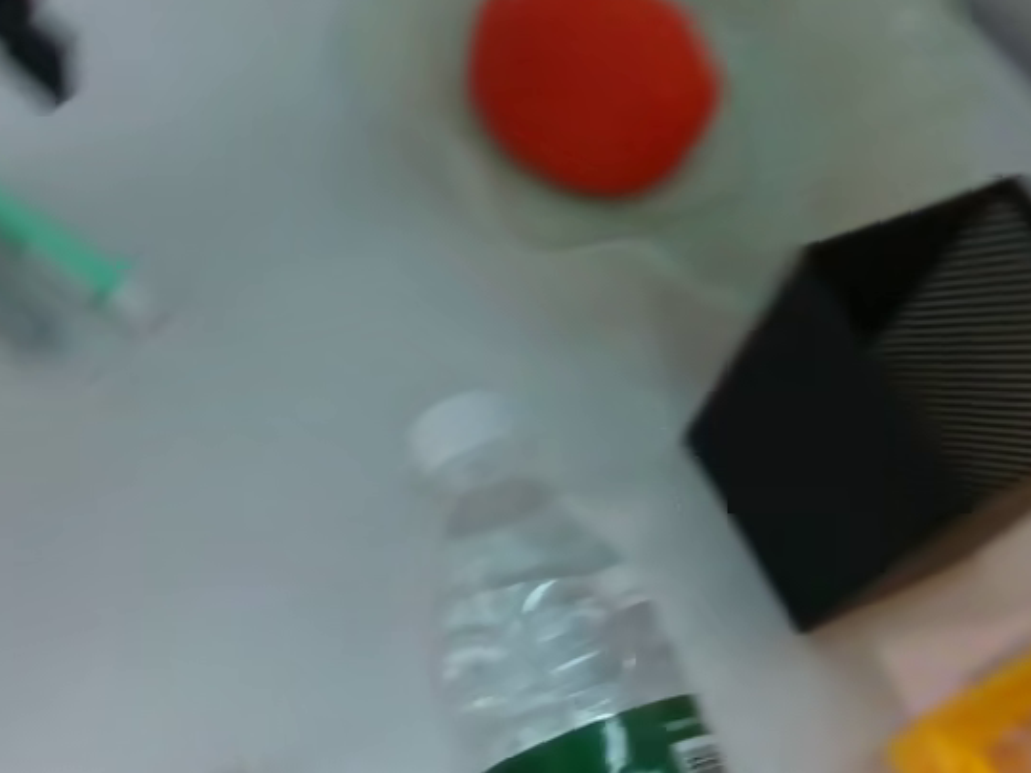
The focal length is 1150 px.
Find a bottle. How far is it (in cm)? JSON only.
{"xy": [560, 668], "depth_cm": 32.7}
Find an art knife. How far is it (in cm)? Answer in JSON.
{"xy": [6, 228], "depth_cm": 36.7}
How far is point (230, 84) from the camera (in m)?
0.413
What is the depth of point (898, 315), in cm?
33.1
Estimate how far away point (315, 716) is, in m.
0.310
